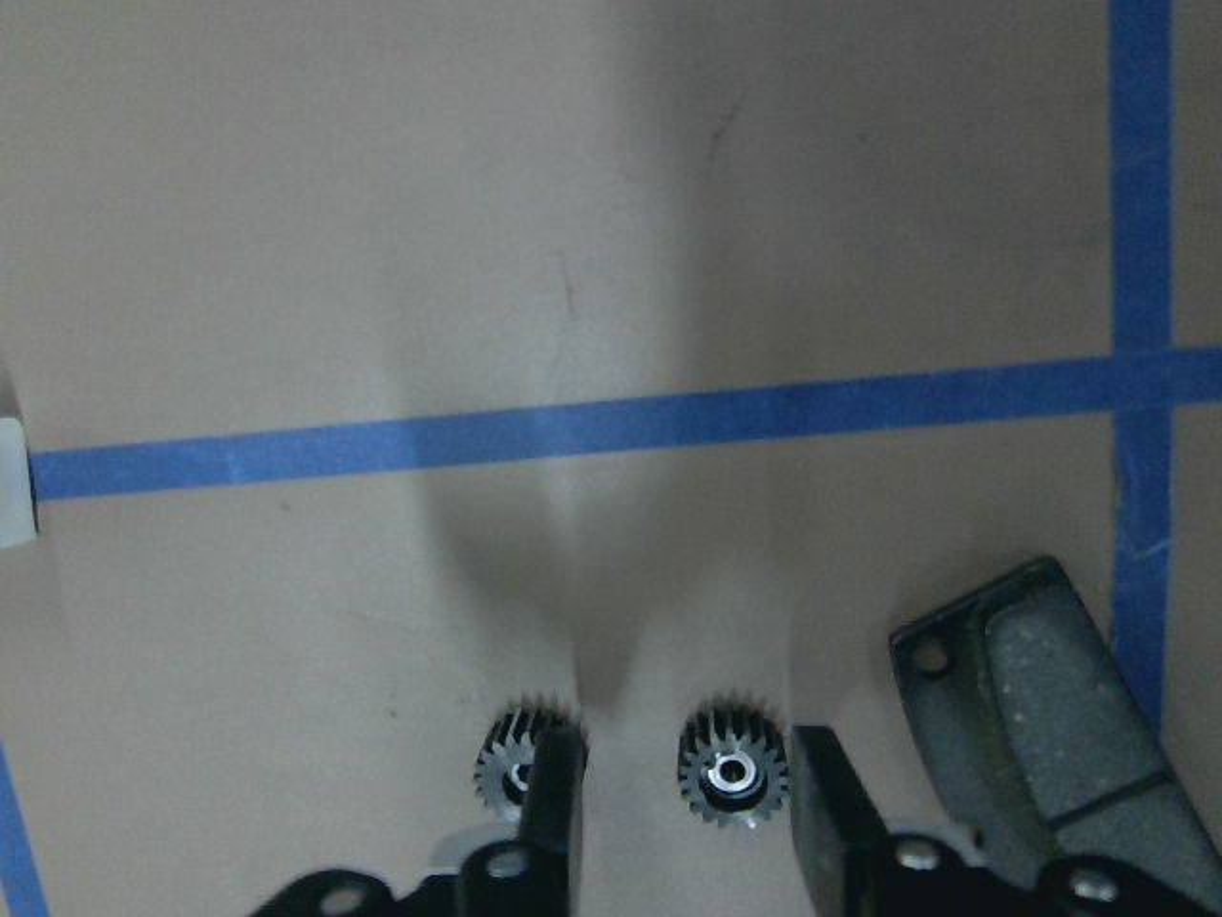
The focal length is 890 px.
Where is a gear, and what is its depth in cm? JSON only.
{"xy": [732, 749], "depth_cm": 17.5}
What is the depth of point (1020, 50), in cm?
14.8
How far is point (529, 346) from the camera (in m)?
0.165
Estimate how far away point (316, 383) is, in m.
0.170
